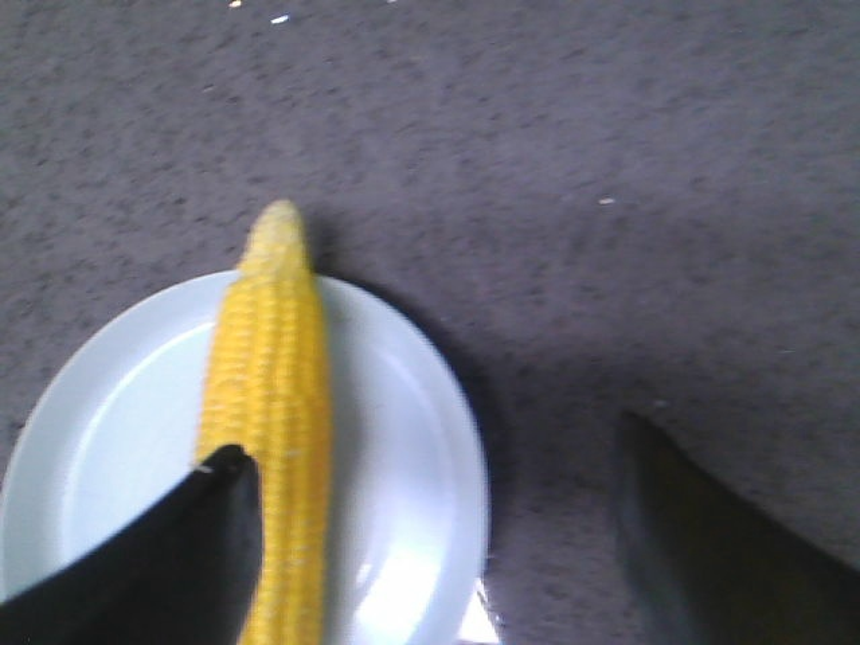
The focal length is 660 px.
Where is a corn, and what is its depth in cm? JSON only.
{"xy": [266, 403], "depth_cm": 21.7}
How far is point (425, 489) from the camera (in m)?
0.249
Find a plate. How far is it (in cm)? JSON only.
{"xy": [105, 444], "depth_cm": 26.8}
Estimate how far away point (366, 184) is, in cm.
28.2
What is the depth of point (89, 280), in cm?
28.7
